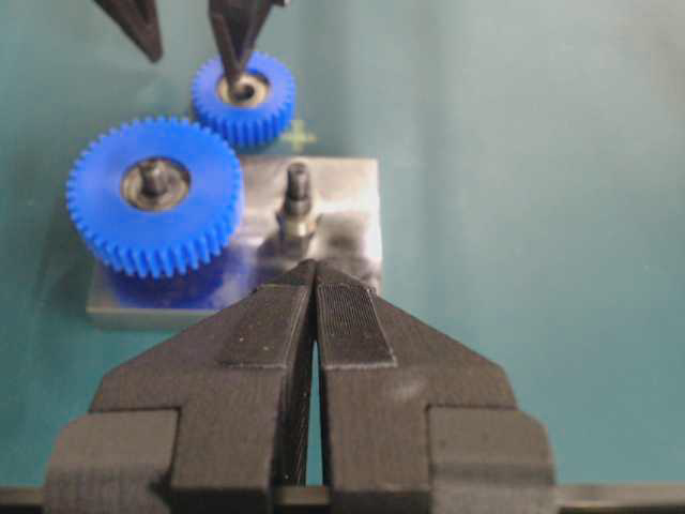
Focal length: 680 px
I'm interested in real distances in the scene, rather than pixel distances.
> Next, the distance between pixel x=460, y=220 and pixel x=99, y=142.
I get 20 cm.
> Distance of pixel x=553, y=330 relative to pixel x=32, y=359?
Roughly 27 cm.
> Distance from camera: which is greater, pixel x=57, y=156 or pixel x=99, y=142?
Pixel x=57, y=156 sits farther back.
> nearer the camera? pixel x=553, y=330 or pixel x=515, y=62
Pixel x=553, y=330 is nearer.
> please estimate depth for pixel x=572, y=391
I'd estimate 34 cm.
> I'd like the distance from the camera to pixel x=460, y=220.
About 39 cm.
